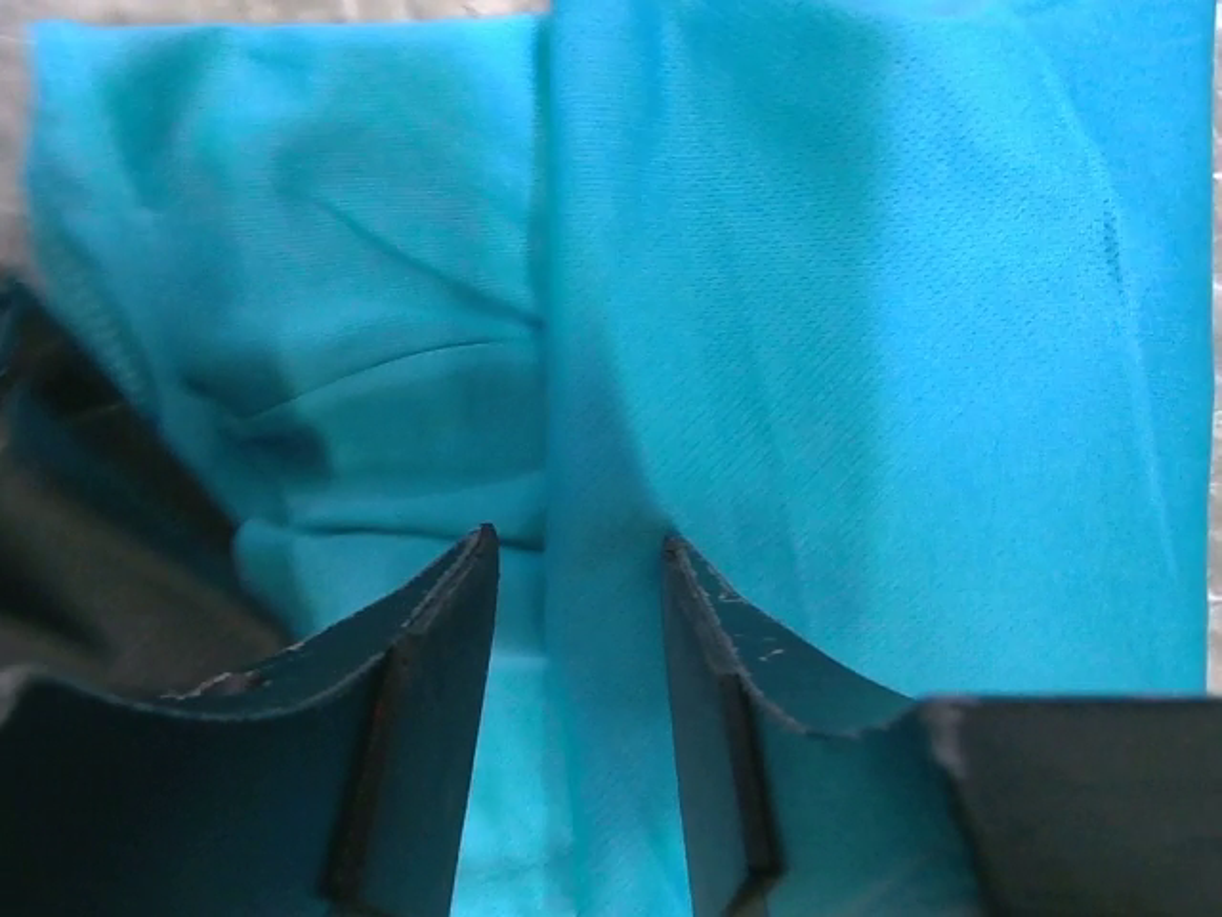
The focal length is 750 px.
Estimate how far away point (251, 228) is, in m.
0.161
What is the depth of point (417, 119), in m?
0.159
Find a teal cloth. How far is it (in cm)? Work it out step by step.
Position in the image: (825, 287)
Endpoints: (186, 458), (1207, 458)
Size in pixels = 1207 - 186 = 1021 px
Real size ~ 21.4 cm
Depth = focal length * real size / size in pixels = 750 * 21.4 / 1021 = 15.7 cm
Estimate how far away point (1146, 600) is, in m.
0.158
